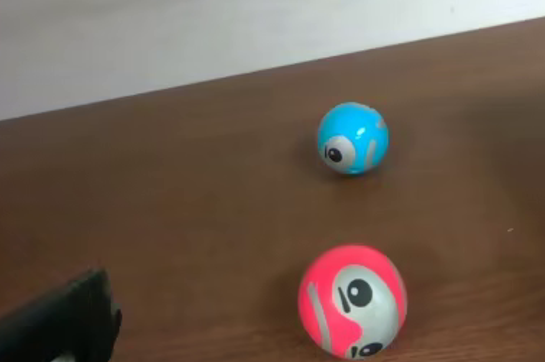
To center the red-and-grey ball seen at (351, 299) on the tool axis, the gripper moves 0.5cm right and 10.4cm down.
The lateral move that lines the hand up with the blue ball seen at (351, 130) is 0.7cm right.
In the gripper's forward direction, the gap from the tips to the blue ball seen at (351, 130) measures 25.9cm.
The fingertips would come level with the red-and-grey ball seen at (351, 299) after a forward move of 9.6cm.
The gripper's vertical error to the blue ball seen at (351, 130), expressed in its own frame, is 9.3cm down.
